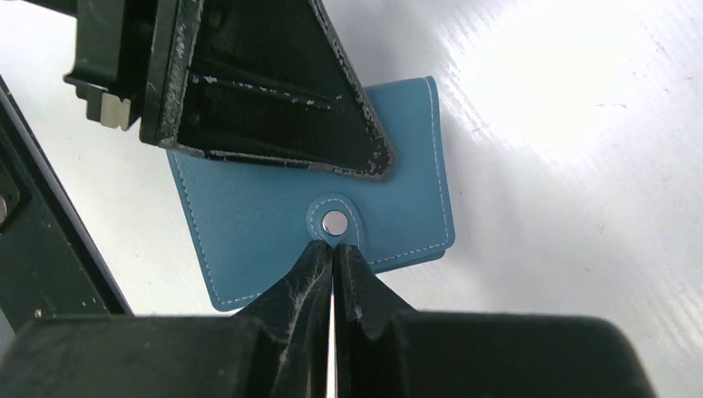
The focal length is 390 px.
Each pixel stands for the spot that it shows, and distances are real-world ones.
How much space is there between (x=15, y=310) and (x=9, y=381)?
18.45 inches

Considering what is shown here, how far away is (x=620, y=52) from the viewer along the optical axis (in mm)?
185

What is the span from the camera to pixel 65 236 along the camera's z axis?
0.330 metres

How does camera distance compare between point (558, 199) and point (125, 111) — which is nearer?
point (125, 111)

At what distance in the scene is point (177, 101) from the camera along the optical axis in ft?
0.362

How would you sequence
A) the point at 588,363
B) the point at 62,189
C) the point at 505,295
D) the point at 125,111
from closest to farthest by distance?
the point at 588,363 < the point at 125,111 < the point at 505,295 < the point at 62,189

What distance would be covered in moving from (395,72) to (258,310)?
17.6 cm

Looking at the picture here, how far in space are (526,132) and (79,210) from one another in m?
0.352

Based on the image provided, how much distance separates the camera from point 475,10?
0.204 meters

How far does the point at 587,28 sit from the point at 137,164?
30.5 centimetres

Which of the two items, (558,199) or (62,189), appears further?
(62,189)

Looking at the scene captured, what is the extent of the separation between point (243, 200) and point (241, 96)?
0.042 meters

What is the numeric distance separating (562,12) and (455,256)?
0.133 metres

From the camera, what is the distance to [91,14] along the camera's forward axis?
0.095 metres

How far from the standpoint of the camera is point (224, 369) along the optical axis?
0.034 meters

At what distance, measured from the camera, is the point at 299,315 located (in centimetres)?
7.8

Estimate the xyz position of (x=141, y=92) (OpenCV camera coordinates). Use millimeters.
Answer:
(-61, -31, 111)

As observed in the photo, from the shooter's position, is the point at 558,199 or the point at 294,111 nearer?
the point at 294,111

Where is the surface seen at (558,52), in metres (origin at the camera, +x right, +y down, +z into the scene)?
(0.101, -0.072, 0.194)

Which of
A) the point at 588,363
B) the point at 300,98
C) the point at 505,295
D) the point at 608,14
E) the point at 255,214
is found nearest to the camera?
the point at 588,363

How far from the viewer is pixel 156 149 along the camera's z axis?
0.953ft

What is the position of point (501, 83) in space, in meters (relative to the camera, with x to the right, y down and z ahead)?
(0.077, -0.059, 0.204)

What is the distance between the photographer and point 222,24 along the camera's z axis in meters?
0.111
